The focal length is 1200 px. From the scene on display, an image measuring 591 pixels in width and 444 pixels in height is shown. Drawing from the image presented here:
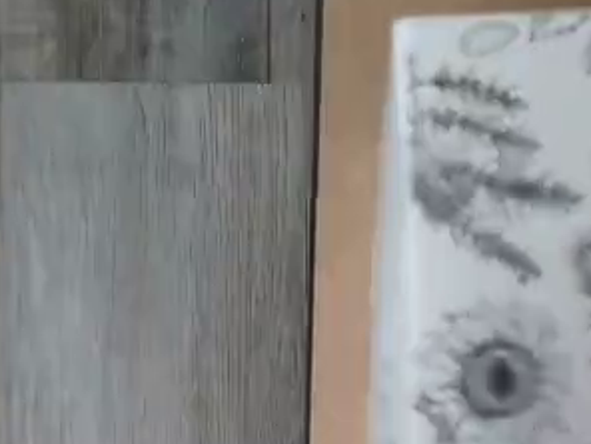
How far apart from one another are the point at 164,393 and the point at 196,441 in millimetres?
17

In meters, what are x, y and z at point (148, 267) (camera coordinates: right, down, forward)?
(-0.045, 0.014, 0.372)

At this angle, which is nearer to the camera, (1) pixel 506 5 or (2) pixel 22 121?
(1) pixel 506 5

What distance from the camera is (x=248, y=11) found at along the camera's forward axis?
372 millimetres

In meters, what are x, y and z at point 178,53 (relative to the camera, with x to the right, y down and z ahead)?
(-0.036, -0.052, 0.372)

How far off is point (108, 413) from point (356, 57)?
0.469ft

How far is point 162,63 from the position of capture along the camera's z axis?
0.372 m

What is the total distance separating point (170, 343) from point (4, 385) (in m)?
0.051

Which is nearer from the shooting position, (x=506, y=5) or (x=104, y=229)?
(x=506, y=5)

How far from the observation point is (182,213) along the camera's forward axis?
372 millimetres

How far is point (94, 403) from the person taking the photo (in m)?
0.372

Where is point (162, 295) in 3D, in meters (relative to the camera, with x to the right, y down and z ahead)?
(-0.040, 0.022, 0.372)

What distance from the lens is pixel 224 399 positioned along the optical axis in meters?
0.372

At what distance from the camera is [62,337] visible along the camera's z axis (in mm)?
372

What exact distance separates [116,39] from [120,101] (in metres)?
0.019

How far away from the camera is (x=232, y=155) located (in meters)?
0.372

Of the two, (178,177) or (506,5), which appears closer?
(506,5)

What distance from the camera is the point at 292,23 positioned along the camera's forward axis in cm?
37.2

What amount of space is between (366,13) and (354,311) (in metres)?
0.074

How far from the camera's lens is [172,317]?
14.64 inches

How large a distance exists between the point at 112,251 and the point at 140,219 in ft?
0.042
